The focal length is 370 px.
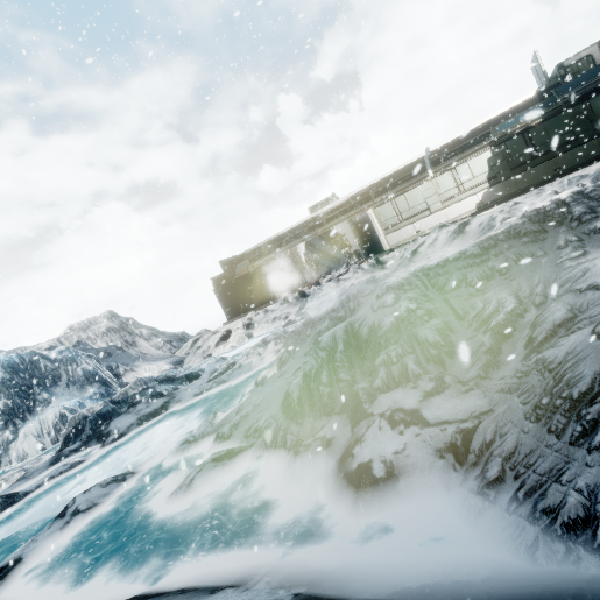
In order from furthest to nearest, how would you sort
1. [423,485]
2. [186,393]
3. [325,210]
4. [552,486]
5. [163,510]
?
1. [325,210]
2. [186,393]
3. [163,510]
4. [423,485]
5. [552,486]

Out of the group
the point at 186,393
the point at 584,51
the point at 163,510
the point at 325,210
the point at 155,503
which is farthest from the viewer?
the point at 325,210

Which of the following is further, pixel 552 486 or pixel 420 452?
pixel 420 452

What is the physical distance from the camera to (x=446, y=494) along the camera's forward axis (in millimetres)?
3328

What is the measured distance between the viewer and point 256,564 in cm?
368

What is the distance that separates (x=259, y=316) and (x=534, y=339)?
1916 cm

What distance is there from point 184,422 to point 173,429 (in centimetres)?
37

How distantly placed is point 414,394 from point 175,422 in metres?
8.76

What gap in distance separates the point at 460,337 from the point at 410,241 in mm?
17483

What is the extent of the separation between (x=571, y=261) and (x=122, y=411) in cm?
1374

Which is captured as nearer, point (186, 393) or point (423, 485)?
point (423, 485)

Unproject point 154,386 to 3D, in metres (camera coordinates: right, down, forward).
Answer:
(-5.58, 3.31, 14.78)

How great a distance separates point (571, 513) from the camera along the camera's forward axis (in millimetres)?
2386

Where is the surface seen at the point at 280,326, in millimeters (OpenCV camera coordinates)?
(-1007, 1397, 19790)

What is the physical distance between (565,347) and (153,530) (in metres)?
5.80

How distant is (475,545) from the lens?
9.25 feet

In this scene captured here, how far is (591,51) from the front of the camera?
55.0 feet

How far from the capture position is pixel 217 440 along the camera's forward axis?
7041 mm

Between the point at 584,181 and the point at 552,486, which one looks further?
the point at 584,181

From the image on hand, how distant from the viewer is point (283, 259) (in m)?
25.8

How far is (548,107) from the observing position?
17172mm

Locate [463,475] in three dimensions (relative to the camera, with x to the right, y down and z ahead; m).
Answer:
(1.46, 1.56, 3.31)

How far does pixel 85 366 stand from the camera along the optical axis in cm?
2242
